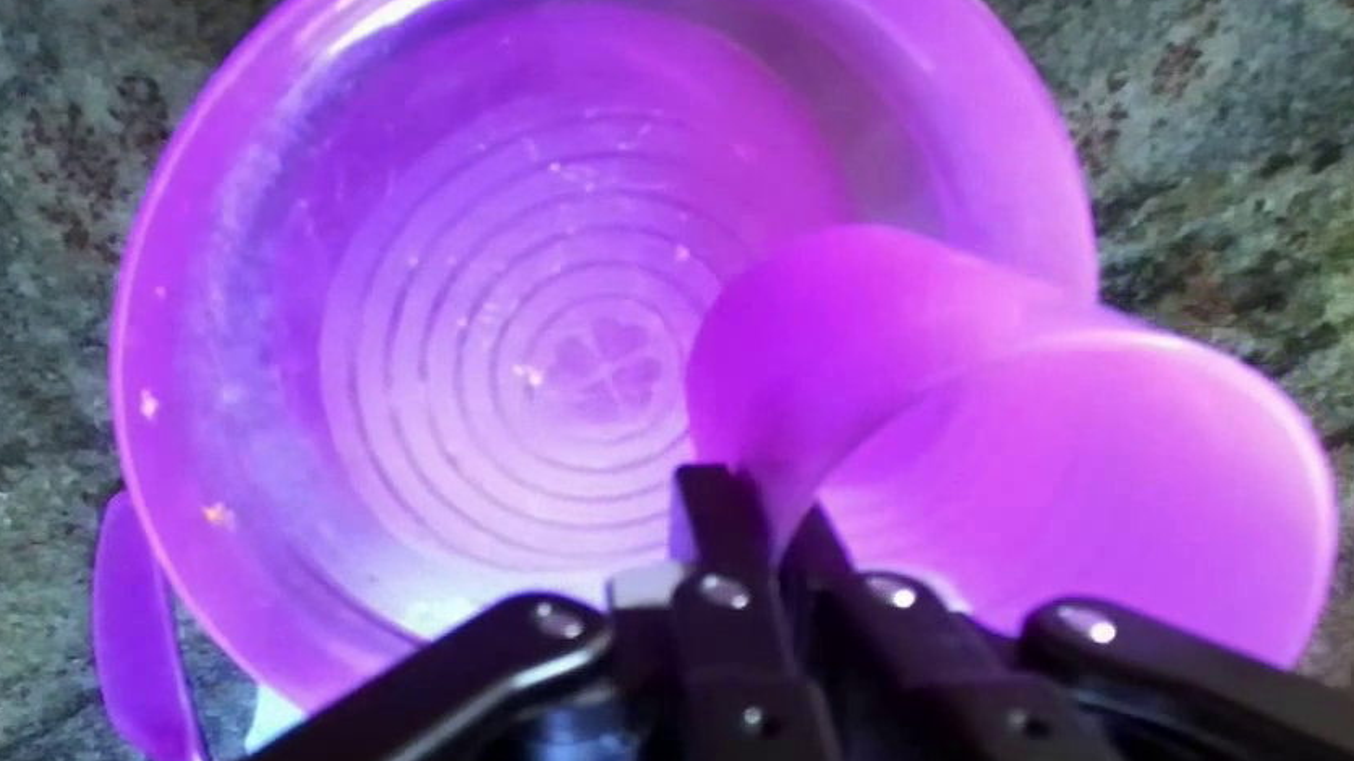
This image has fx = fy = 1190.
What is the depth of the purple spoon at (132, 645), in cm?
31.2
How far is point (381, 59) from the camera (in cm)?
20.1
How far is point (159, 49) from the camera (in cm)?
25.4
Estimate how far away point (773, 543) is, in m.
0.145
